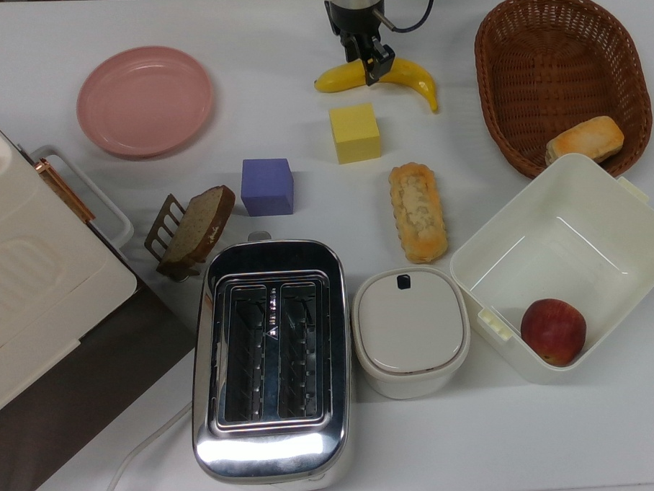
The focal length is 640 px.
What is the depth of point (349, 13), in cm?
85.2
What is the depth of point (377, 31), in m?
0.897
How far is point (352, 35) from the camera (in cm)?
91.2
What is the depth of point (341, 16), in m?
0.863
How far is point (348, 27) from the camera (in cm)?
87.6
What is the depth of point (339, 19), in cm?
87.2
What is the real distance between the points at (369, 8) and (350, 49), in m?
0.146
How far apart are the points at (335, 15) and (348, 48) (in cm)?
12.4
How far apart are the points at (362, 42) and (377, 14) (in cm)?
5.9
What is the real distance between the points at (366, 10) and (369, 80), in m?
0.155
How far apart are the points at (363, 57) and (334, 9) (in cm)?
9.2
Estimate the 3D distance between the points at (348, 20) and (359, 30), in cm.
2.2
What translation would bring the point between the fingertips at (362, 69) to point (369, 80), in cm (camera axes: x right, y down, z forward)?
1.3, 2.2, -2.3
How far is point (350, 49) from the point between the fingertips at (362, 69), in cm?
3.6
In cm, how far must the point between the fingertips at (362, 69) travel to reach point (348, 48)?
3.9
